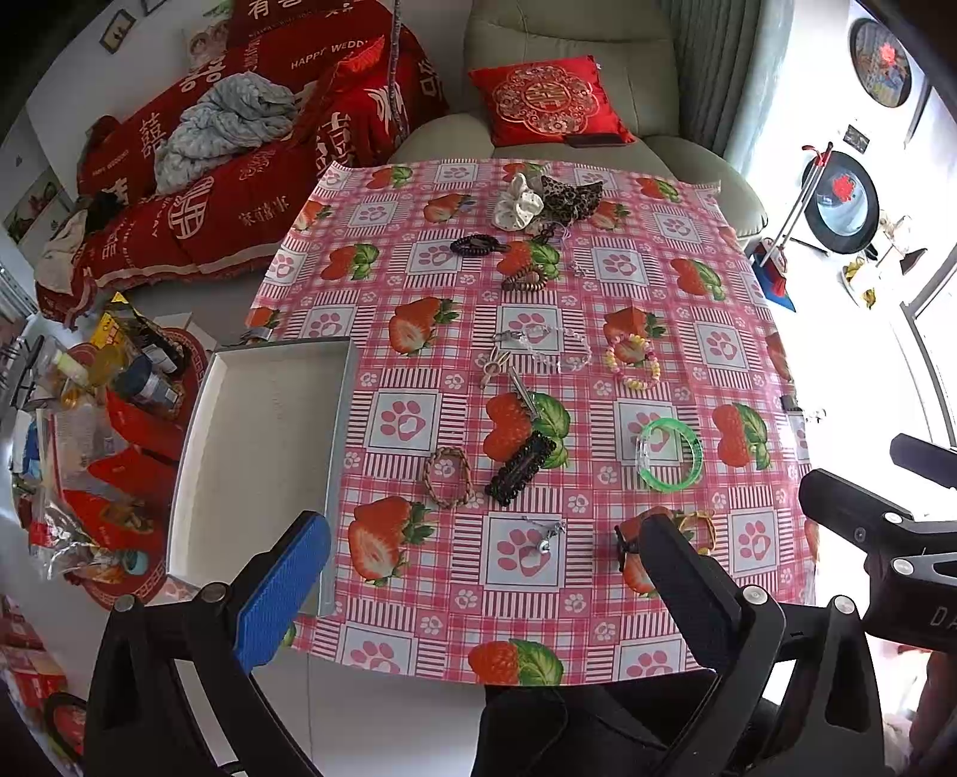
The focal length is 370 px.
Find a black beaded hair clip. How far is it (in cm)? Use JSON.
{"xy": [536, 449], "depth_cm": 34.8}
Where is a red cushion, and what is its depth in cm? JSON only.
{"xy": [546, 101], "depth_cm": 77.2}
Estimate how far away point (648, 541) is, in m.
0.100
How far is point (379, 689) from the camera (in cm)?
70.0
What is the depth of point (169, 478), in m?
0.486
